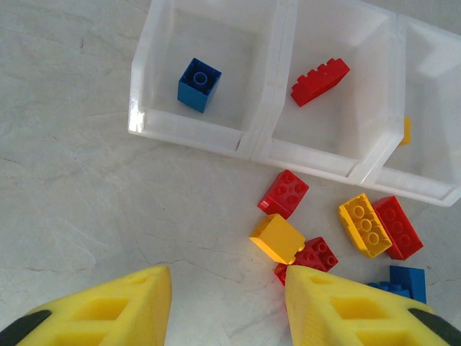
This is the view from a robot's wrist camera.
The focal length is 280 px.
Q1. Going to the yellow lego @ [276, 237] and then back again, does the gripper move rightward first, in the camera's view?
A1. yes

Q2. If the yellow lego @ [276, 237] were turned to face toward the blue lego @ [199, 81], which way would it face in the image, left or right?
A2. left

